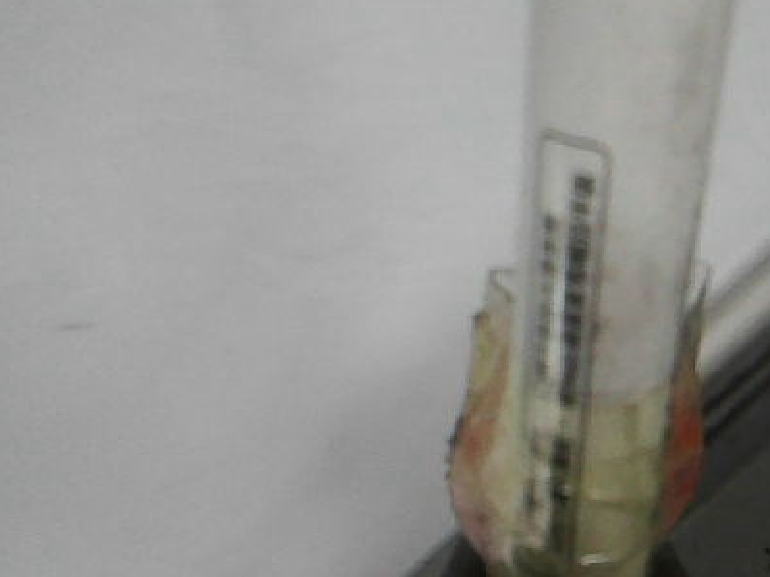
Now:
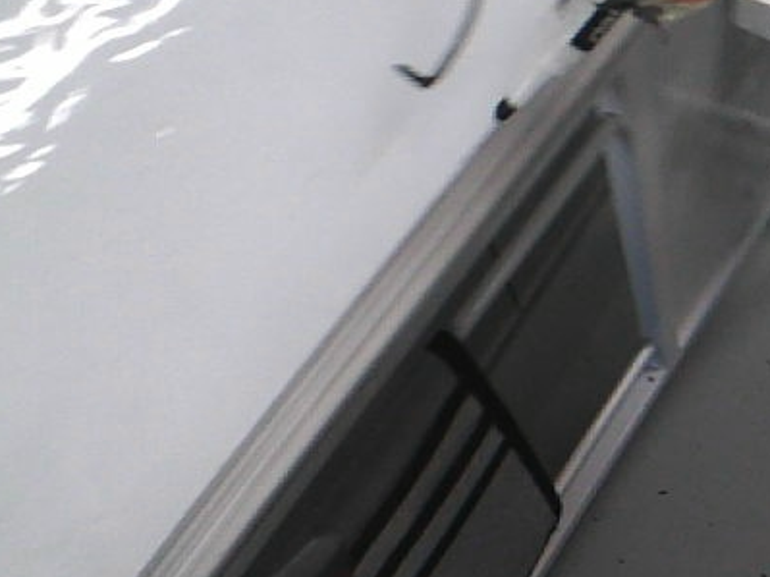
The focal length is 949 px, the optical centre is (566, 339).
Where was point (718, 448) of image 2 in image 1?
out of view
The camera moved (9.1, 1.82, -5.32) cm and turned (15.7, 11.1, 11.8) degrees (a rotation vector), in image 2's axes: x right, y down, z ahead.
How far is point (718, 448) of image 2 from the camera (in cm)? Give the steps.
Same point in image 1: out of view, so can't triangulate
Depth by eye ≈ 113.2 cm
